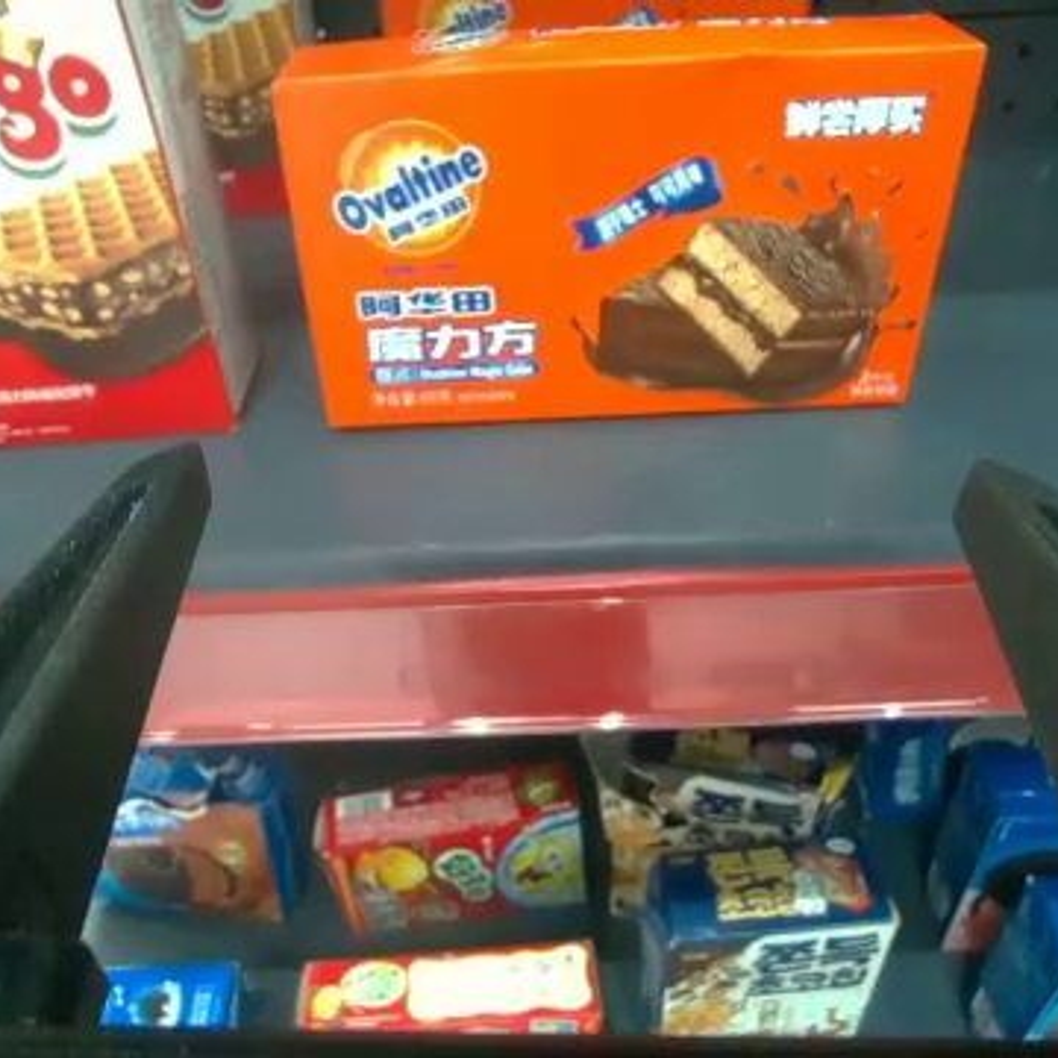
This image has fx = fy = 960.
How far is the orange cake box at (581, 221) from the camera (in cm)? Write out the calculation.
Physical span ≈ 17.2 cm
Endpoints: (298, 234), (950, 206)
Span in the image = √((950 − 298)² + (234 − 206)²) = 653 px
Distance from the camera = focal length × physical span ÷ span in the image = 960 × 17.2 ÷ 653 = 25.3 cm
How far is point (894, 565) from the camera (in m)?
0.239
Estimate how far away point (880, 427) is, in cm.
27.8
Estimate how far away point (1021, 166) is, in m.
0.431
